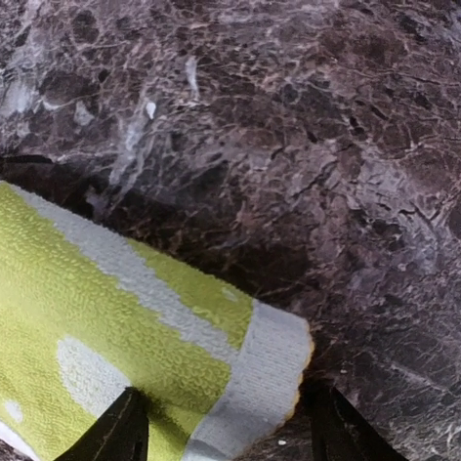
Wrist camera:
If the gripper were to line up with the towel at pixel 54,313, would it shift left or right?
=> I'd say left.
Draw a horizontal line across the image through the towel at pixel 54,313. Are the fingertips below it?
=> Yes.
